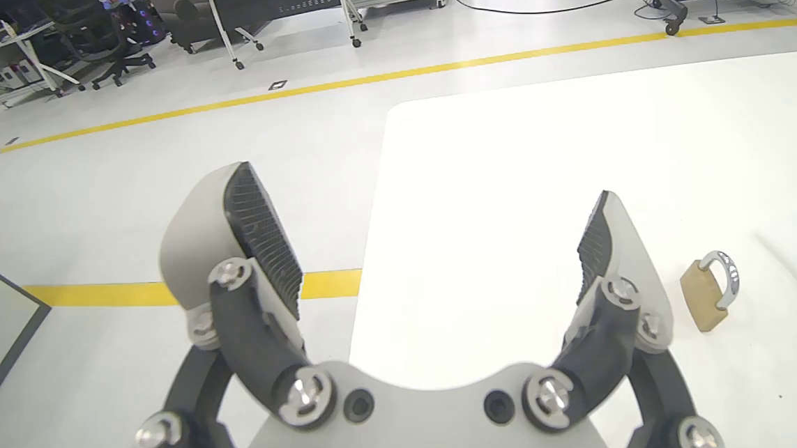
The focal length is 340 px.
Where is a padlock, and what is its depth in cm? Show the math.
Position in the image: (708, 302)
Edge pixels: (699, 261), (726, 316)
Size in pixels = sqrt((726 - 699)**2 + (316 - 261)**2) = 61 px
Actual size ~ 4.1 cm
Depth = focal length * actual size / size in pixels = 340 * 4.1 / 61 = 22.9 cm
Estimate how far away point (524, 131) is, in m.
0.435
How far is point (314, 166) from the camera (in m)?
1.637
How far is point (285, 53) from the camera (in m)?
2.833
